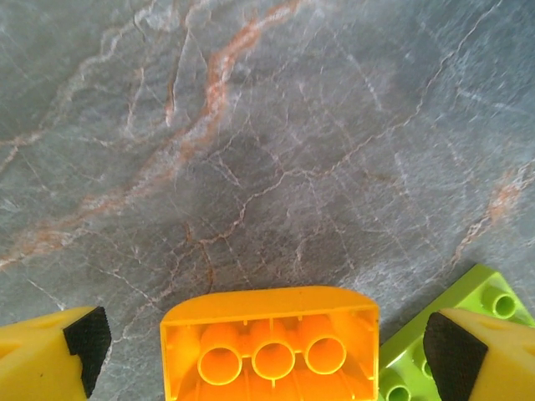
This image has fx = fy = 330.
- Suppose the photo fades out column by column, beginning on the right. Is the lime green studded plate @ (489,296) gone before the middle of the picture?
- Yes.
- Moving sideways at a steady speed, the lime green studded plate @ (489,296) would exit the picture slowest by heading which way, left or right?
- Left.
